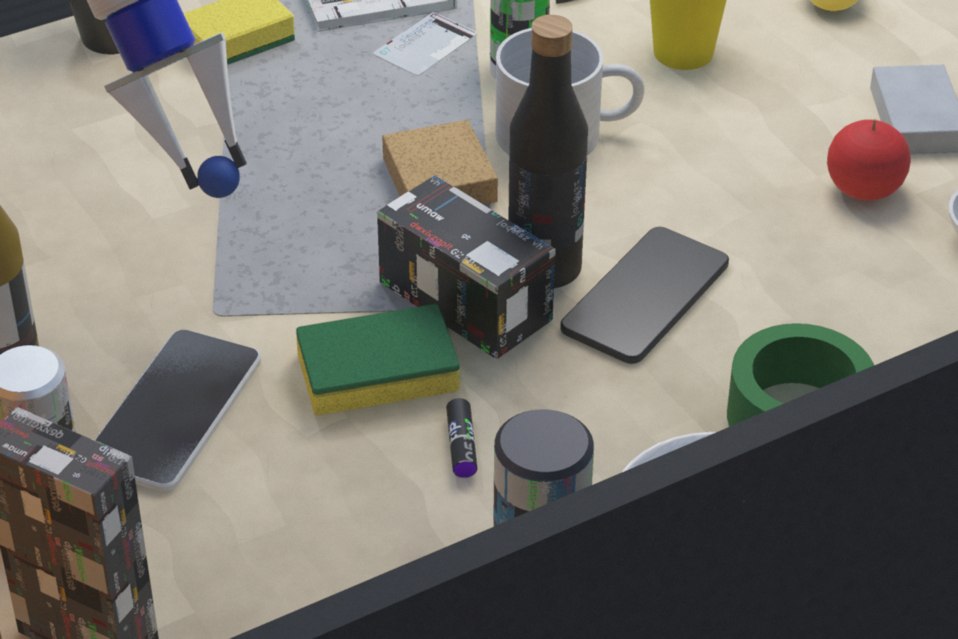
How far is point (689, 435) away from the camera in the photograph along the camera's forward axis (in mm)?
1578

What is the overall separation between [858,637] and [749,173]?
1.960 feet

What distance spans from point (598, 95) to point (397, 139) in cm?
17.3

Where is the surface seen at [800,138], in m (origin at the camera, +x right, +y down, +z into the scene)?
(0.277, -0.156, 1.875)

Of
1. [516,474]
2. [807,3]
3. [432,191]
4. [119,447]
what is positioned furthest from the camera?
[807,3]

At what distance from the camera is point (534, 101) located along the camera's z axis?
1.625 metres

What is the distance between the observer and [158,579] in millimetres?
1501

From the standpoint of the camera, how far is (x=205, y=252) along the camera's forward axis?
176.0 centimetres

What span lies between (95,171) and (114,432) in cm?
32.3

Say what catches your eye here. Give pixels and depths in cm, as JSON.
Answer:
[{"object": "card", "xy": [425, 43], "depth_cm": 197.4}, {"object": "box", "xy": [918, 105], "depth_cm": 187.0}]

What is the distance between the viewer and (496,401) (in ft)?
5.358

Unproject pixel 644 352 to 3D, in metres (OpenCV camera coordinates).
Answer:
(0.126, 0.025, 1.663)

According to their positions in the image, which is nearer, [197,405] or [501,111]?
[197,405]

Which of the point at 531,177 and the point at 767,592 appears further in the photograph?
the point at 531,177

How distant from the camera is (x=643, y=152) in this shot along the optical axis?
6.102ft

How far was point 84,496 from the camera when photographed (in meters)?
1.318

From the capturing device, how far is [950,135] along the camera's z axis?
6.061 ft

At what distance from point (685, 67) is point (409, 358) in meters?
0.473
